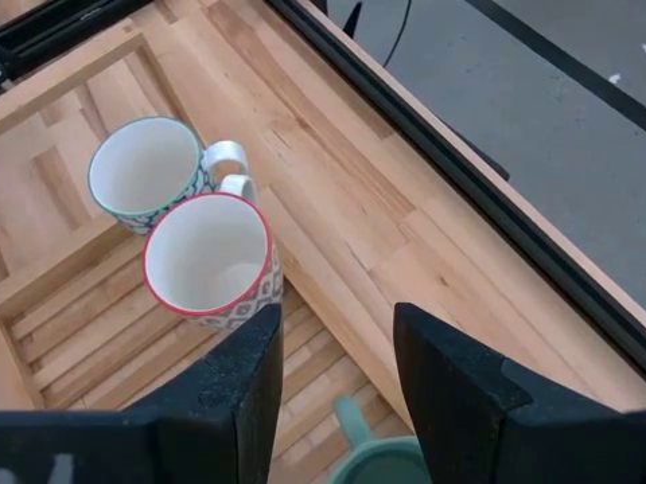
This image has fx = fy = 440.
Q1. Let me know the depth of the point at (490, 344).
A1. Around 341 millimeters

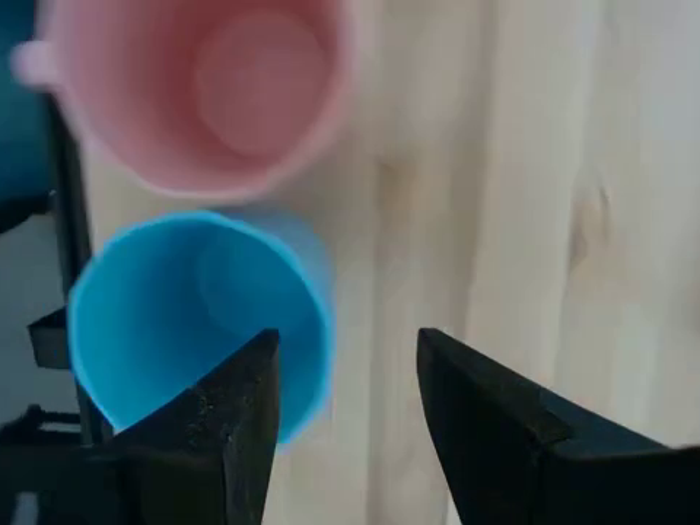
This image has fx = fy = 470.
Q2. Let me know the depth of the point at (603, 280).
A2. Around 231 millimeters

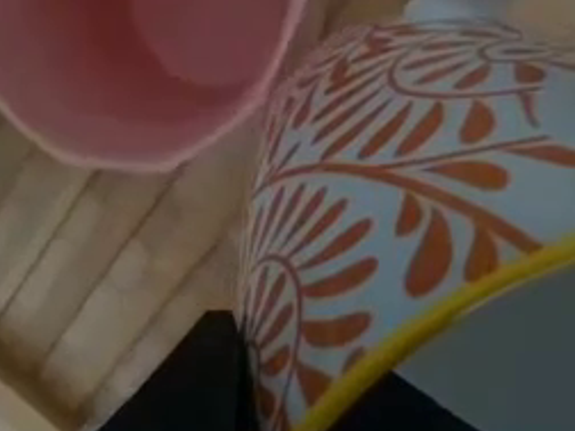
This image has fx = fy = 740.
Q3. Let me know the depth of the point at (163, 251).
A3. Around 290 millimeters

